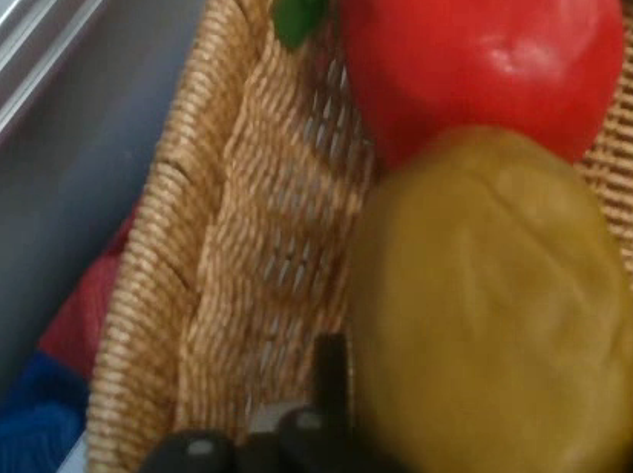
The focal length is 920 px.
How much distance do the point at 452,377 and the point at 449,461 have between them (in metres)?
0.012

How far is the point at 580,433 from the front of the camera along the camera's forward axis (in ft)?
0.435

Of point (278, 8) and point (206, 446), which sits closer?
point (206, 446)

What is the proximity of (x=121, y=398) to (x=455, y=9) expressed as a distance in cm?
11.6

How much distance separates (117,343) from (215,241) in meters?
0.042

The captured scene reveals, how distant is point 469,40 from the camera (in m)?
0.214

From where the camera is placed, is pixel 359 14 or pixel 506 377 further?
pixel 359 14

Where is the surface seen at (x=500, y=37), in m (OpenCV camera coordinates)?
(0.042, -0.046, 0.213)

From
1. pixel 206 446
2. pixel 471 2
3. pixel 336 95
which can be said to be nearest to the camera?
pixel 206 446

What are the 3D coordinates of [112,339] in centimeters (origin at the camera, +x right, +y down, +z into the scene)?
(-4.4, 2.2, 19.9)

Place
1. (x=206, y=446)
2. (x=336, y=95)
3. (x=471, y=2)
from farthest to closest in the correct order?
(x=336, y=95)
(x=471, y=2)
(x=206, y=446)

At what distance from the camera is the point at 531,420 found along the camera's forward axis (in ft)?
0.438

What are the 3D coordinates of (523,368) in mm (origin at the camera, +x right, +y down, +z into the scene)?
(30, 19, 136)

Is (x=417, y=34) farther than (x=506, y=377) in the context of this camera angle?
Yes

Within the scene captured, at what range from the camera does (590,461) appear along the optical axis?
132 millimetres

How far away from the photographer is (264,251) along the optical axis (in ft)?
0.788

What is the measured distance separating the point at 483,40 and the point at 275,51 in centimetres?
6.2

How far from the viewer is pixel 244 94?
24.0 centimetres

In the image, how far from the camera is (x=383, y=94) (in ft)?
0.750

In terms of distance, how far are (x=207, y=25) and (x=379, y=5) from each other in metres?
0.042

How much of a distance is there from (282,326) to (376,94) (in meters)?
0.064

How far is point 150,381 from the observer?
0.207m

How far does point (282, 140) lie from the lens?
250 mm
